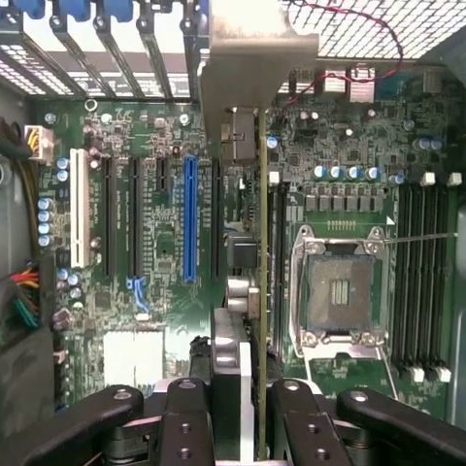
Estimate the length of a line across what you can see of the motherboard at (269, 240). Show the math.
Actual size: about 31.5 cm
Edge pixels: (41, 233), (452, 246)
Apparent size = sqrt((452 - 41)^2 + (246 - 233)^2) = 411 px
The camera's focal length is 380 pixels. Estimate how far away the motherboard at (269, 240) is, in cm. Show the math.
Distance = focal length * actual size / apparent size = 380 * 31.5 / 411 = 29.1 cm
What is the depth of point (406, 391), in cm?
30.1
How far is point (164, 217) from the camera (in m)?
0.290
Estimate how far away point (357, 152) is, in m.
0.288
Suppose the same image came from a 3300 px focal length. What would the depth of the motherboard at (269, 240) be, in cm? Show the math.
Distance = focal length * actual size / apparent size = 3300 * 31.5 / 411 = 252.9 cm
